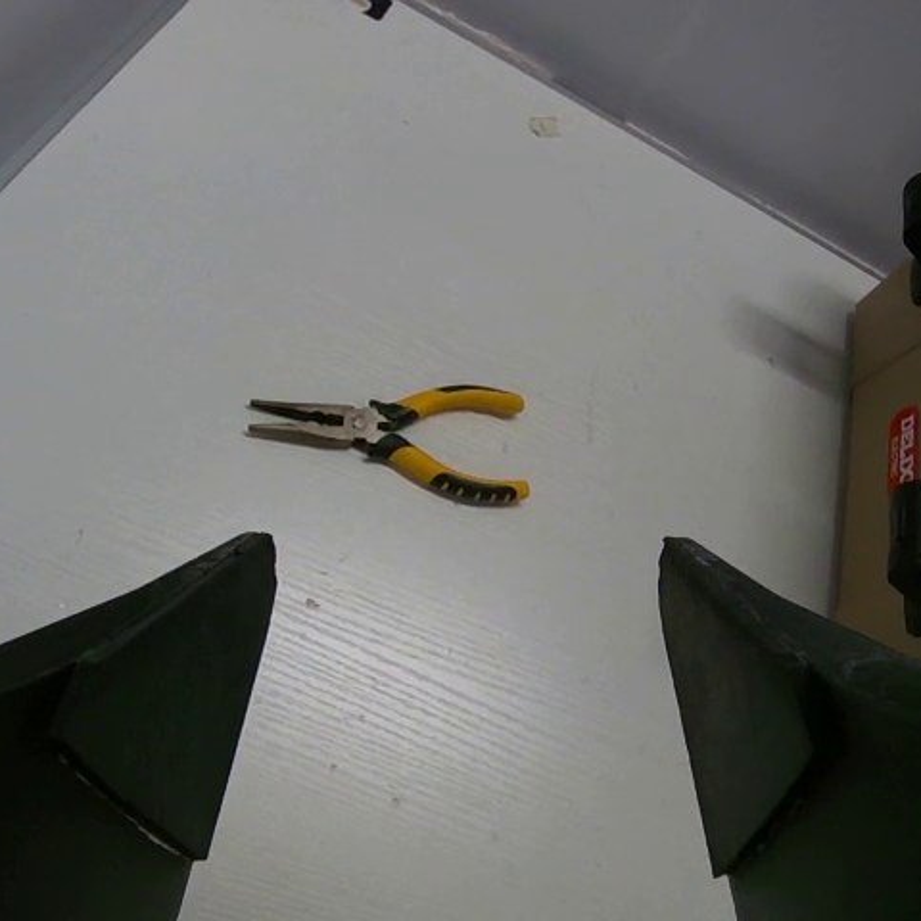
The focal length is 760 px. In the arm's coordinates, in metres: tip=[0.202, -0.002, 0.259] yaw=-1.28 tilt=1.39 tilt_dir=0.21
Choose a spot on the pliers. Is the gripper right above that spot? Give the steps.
Pliers: at (371, 426)
Going straight down, the gripper lands at: (271, 730)
Offset right in the picture ≈ 0.032 m
Offset up in the picture ≈ 0.165 m
Picture right, in the arm's axes = (cos(yaw), sin(yaw)) = (cos(-1.28), sin(-1.28)) = (0.287, -0.958)
Picture up, in the arm's axes = (-sin(yaw), cos(yaw)) = (0.958, 0.287)
Move = offset right · picture right + offset up · picture up = 0.032 · (0.287, -0.958) + 0.165 · (0.958, 0.287) = (0.167, 0.017) m
Goal = tip + move = (0.202, -0.002) + (0.167, 0.017) = (0.369, 0.015) m
Length of the move = √(0.167² + 0.017²) = 0.168 m
Lined up (within 0.02 m)? 0.168 ≥ 0.02, so no
